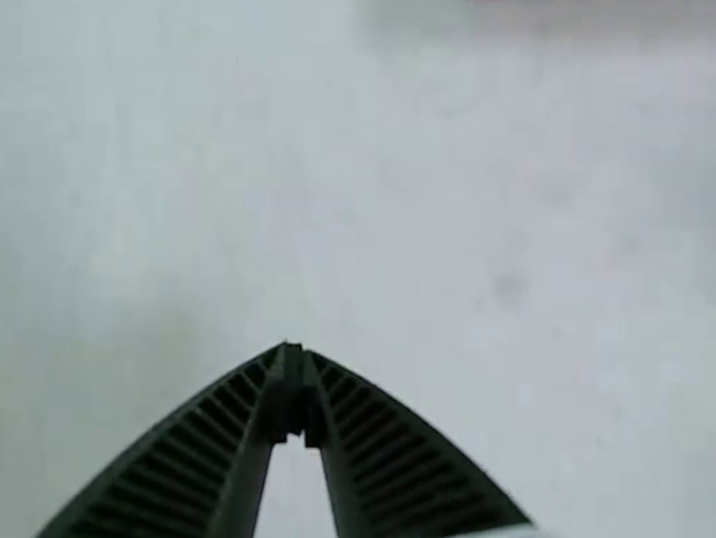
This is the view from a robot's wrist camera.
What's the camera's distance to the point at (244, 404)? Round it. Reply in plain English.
Along the camera's viewing axis, the point at (244, 404) is 0.11 m out.
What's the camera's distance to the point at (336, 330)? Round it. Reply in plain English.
Along the camera's viewing axis, the point at (336, 330) is 0.19 m out.
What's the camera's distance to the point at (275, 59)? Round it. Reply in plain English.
Along the camera's viewing axis, the point at (275, 59) is 0.23 m out.
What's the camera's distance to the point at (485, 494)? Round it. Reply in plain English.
Along the camera's viewing axis, the point at (485, 494) is 0.09 m out.
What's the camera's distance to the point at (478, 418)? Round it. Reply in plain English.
Along the camera's viewing axis, the point at (478, 418) is 0.18 m out.
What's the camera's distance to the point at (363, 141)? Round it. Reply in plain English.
Along the camera's viewing axis, the point at (363, 141) is 0.22 m out.
